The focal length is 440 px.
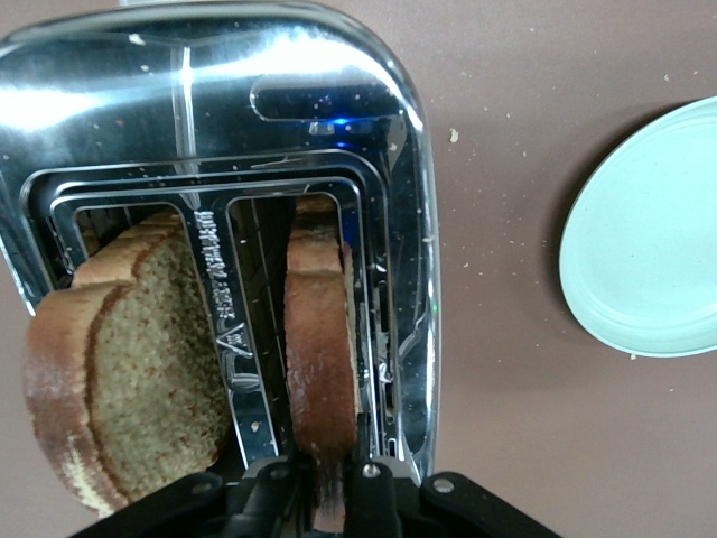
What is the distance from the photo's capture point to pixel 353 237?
0.470 ft

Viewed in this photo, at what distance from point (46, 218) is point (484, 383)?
1.157 feet

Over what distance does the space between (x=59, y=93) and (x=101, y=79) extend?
14 millimetres

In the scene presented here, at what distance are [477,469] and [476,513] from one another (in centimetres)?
38.2

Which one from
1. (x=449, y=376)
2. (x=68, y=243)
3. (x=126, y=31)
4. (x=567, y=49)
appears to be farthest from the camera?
(x=449, y=376)

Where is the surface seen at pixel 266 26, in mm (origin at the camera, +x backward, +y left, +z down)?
(-119, 26, -68)

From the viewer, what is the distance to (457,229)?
0.33m

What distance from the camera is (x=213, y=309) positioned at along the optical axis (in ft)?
0.51

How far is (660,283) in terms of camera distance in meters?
0.34

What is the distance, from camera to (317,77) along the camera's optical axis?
0.12 meters

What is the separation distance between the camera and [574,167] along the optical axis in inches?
12.27

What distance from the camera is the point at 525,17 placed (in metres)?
0.27

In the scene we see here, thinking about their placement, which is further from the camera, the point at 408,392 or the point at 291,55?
the point at 408,392

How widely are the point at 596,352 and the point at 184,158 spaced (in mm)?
374

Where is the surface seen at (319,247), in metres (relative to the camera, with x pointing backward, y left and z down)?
(-0.145, 0.014, -0.009)

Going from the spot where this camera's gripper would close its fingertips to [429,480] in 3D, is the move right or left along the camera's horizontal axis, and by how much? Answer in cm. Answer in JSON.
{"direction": "right", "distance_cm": 2.8}

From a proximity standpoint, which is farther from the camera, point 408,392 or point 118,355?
point 408,392

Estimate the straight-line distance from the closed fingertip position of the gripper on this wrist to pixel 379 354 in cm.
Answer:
3.6

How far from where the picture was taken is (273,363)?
0.574ft

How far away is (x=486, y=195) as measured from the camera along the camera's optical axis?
0.32 metres

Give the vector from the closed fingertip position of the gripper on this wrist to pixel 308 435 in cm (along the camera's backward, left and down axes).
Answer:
(3.8, 0.5, -1.5)

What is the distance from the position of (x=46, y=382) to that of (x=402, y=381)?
0.12m

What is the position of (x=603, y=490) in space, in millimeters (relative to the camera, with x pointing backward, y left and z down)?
(-451, -253, 227)

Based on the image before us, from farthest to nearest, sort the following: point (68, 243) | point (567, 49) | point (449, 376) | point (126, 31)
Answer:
1. point (449, 376)
2. point (567, 49)
3. point (68, 243)
4. point (126, 31)

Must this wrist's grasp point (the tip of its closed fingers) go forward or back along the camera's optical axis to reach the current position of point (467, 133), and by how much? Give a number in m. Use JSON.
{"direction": "forward", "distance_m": 0.139}

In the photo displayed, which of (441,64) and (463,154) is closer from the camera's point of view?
(441,64)

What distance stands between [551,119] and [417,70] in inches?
3.91
